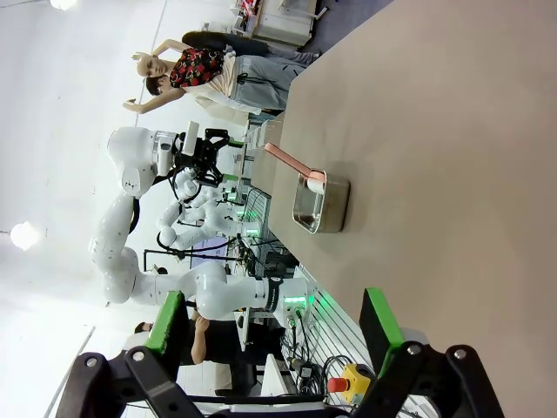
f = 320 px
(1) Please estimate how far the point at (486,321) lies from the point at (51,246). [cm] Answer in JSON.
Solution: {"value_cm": 532.5}
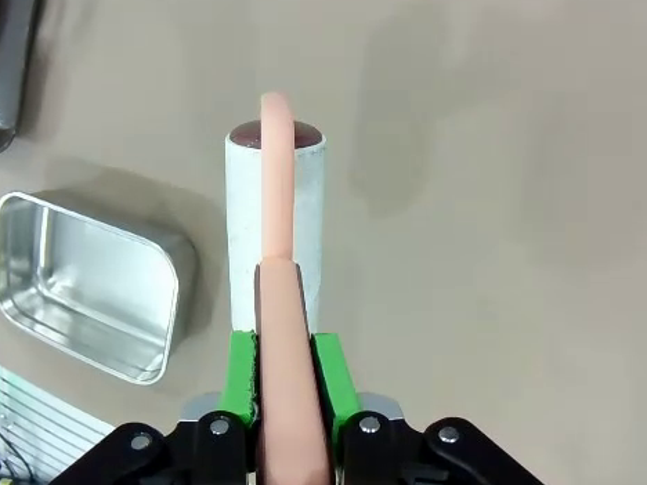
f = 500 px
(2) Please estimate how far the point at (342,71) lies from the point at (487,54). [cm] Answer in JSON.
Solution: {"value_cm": 10.4}
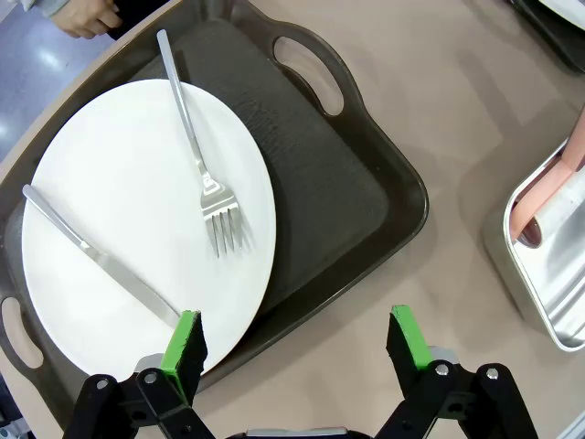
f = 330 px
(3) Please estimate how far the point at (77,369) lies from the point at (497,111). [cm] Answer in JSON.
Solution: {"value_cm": 44.8}
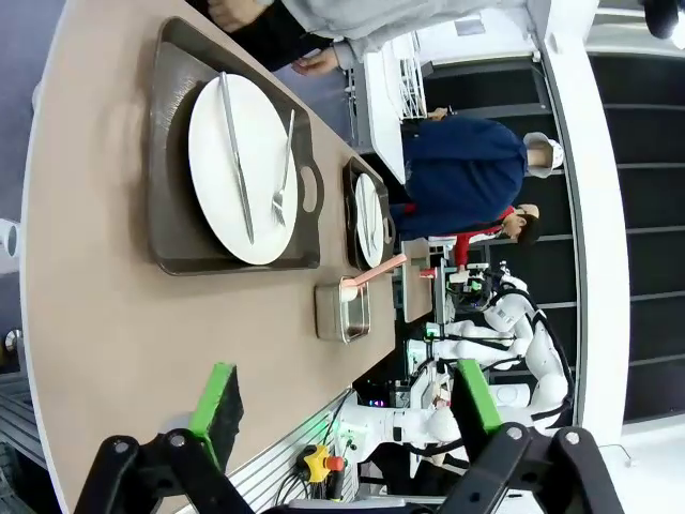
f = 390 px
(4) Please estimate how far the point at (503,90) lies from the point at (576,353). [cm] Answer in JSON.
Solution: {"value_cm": 312.1}
